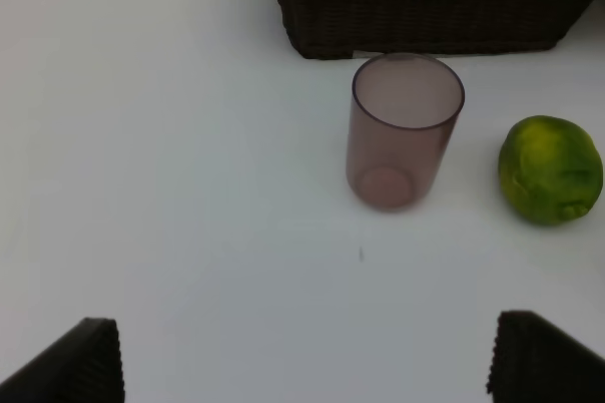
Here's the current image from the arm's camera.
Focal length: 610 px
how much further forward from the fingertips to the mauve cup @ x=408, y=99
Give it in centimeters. 28.2 centimeters.
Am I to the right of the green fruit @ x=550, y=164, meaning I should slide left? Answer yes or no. No.
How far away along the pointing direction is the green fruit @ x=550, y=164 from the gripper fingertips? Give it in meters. 0.270 meters.
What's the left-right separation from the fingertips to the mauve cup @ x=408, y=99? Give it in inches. 3.0 inches right.
